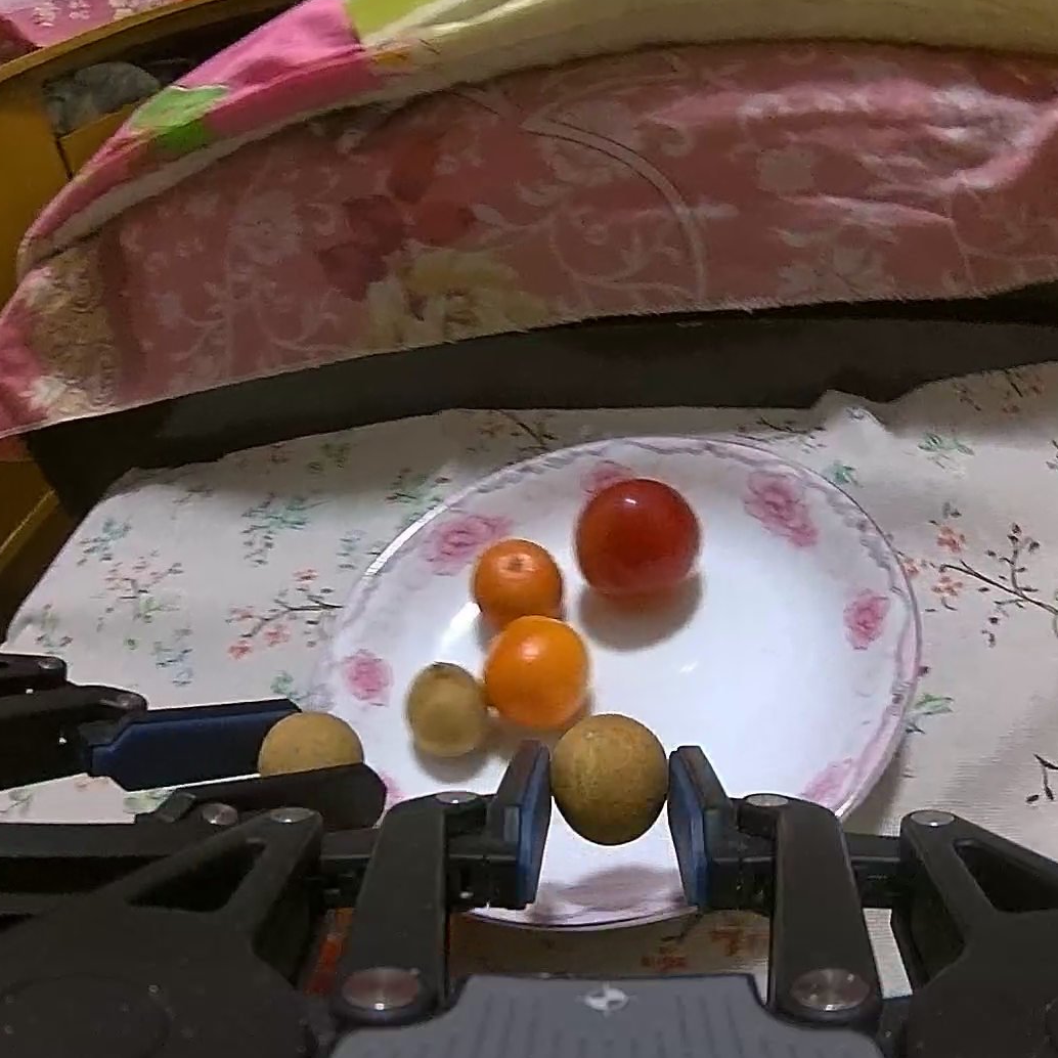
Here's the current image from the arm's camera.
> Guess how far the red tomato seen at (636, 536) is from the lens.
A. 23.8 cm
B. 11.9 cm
A.
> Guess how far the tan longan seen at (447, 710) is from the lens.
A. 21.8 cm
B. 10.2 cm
A.
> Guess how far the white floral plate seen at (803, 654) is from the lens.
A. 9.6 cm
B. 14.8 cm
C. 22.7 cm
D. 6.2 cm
C.
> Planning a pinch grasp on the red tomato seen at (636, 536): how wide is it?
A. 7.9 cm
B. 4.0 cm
B.
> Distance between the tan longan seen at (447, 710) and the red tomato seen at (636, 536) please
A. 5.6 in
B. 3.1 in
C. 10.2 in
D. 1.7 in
B.
